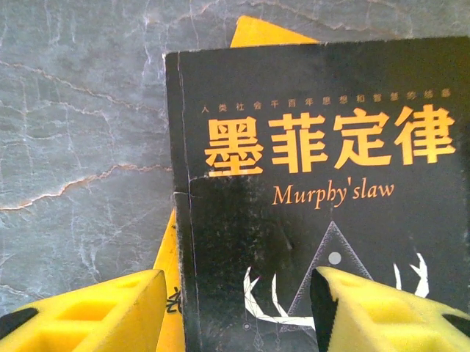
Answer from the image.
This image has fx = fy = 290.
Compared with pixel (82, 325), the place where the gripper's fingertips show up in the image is higher.
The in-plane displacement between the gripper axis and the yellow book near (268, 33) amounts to 1.7 cm right and 7.4 cm up.
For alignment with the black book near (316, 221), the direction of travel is right.
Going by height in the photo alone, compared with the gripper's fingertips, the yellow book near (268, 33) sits higher.
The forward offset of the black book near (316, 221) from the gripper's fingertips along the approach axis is 3.6 cm.
